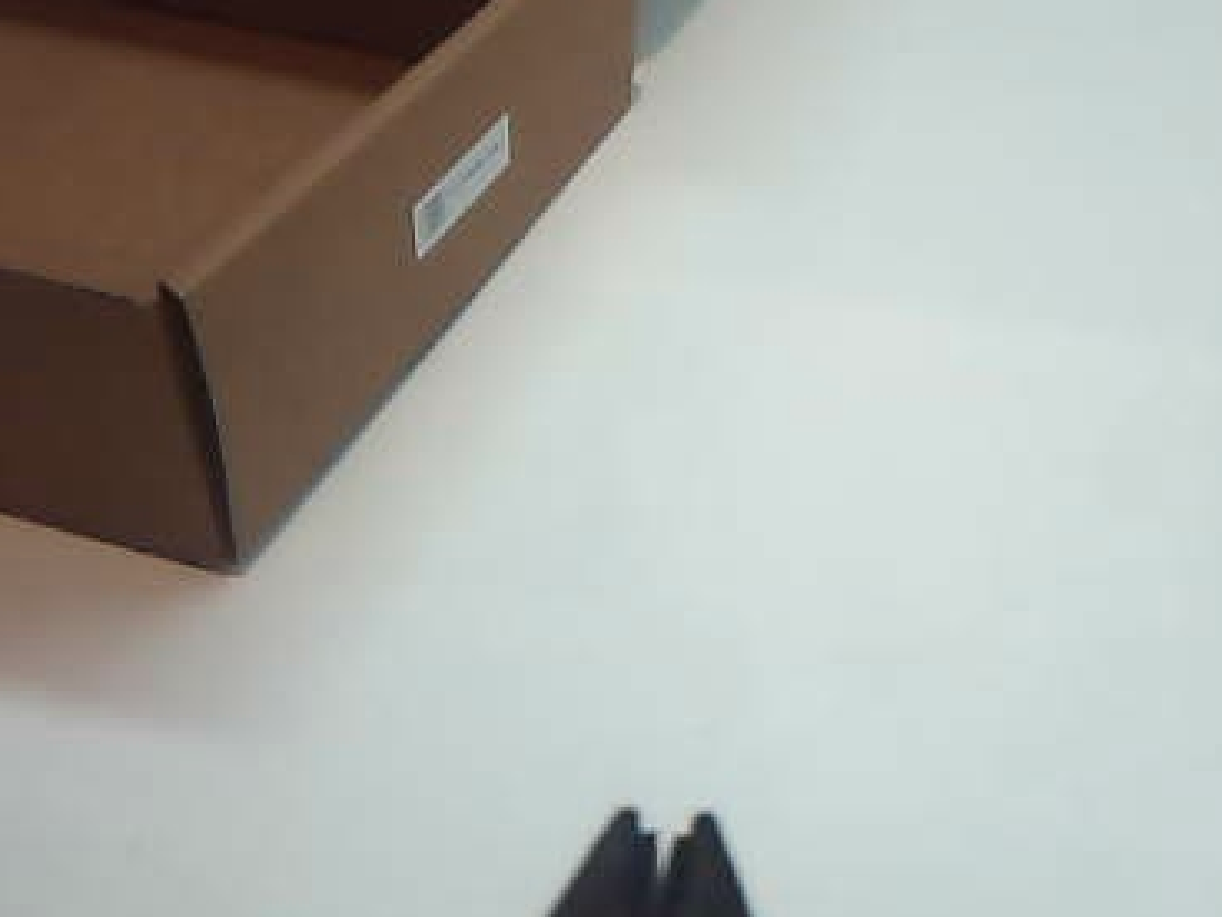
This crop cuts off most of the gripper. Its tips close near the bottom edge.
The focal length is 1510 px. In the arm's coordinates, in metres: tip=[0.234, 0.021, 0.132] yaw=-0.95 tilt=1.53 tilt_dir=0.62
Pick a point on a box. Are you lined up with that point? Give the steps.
Box: at (144, 124)
Where the gripper would land if it went straight down: below the picture
Gap right in the picture ≈ -0.156 m
Gap up in the picture ≈ 0.272 m
Picture right, in the arm's axes = (cos(yaw), sin(yaw)) = (cos(-0.95), sin(-0.95)) = (0.582, -0.813)
Picture up, in the arm's axes = (-sin(yaw), cos(yaw)) = (0.813, 0.582)
Move = gap right × picture right + gap up × picture up = -0.156 × (0.582, -0.813) + 0.272 × (0.813, 0.582) = (0.130, 0.285) m
Goal = tip + move = (0.234, 0.021) + (0.130, 0.285) = (0.364, 0.306) m
Length of the move = √(0.130² + 0.285²) = 0.313 m
Lined up (within 0.02 m)? 0.313 ≥ 0.02, so no
